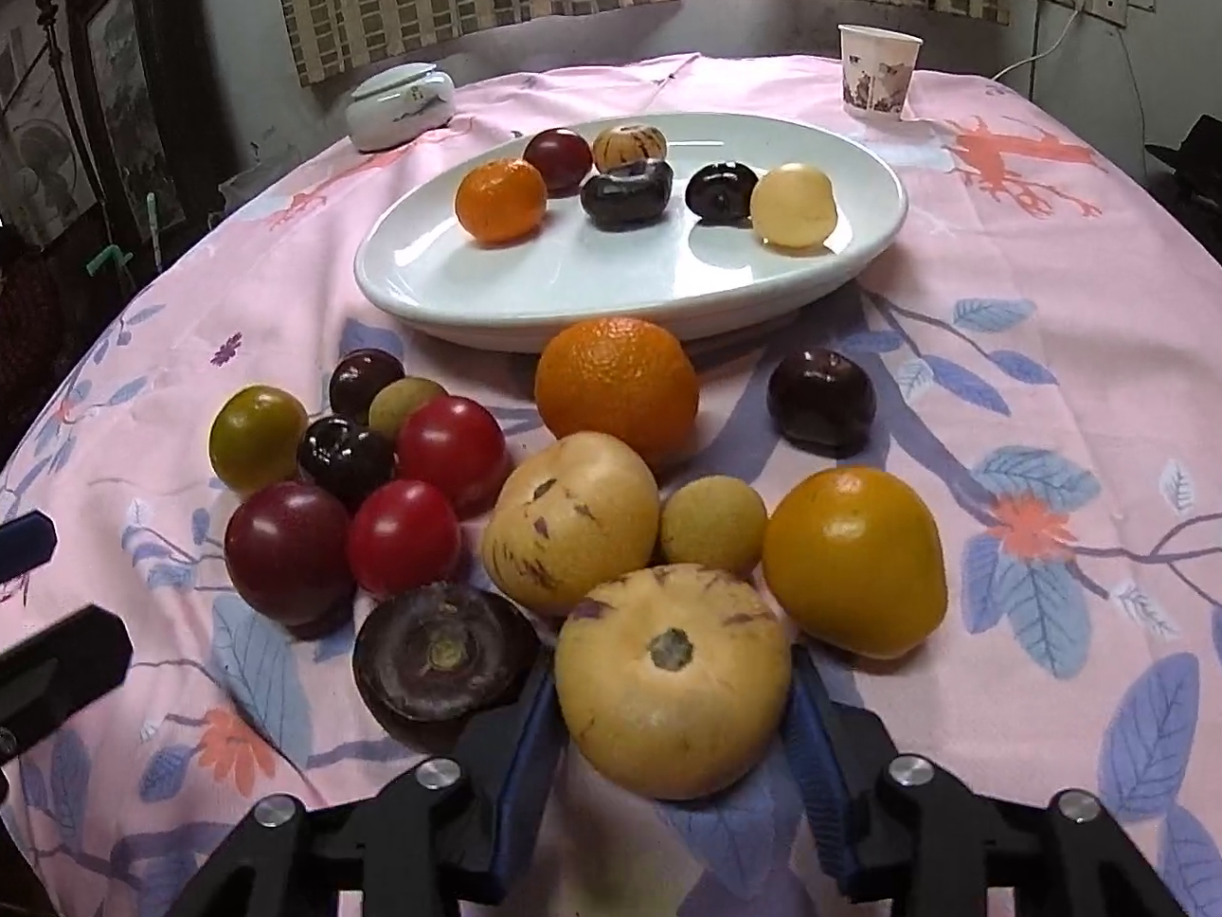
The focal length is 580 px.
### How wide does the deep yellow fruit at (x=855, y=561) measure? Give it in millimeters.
37

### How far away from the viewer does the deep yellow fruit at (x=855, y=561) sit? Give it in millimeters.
106

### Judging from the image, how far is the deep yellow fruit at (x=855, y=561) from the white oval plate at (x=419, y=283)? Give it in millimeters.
233

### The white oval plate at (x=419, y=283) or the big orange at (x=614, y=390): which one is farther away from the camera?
white oval plate

